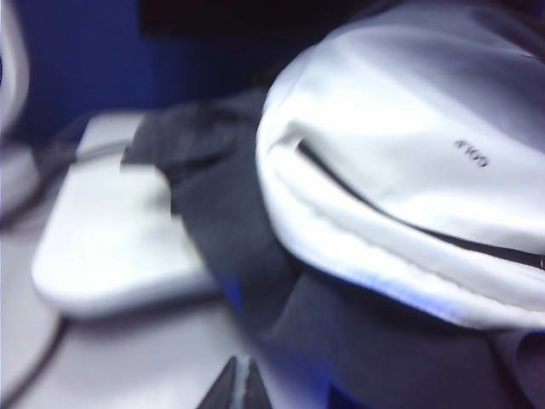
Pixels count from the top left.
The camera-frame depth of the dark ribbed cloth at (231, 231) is 9.8in.
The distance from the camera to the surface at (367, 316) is 8.8in.
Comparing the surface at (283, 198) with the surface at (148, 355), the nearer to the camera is the surface at (283, 198).
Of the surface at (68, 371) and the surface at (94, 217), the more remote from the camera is the surface at (94, 217).
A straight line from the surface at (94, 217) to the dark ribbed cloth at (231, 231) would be 6.8in long.
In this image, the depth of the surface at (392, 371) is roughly 8.4in.
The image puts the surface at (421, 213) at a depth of 9.5in.
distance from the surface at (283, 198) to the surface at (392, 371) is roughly 4.5in
